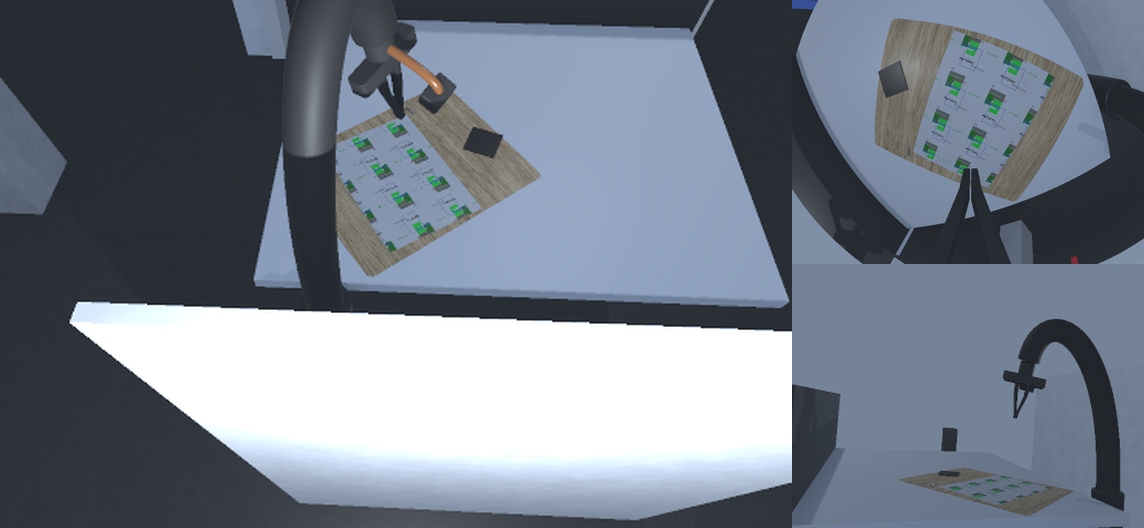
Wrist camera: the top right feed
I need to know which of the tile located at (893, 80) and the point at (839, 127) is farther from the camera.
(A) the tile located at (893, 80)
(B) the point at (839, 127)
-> B
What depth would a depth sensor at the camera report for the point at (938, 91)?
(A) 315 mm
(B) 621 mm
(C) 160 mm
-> A
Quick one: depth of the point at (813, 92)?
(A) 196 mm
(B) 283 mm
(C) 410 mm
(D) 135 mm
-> C
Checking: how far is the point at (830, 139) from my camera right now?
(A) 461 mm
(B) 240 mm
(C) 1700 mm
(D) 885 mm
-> A
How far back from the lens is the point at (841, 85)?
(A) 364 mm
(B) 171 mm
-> A
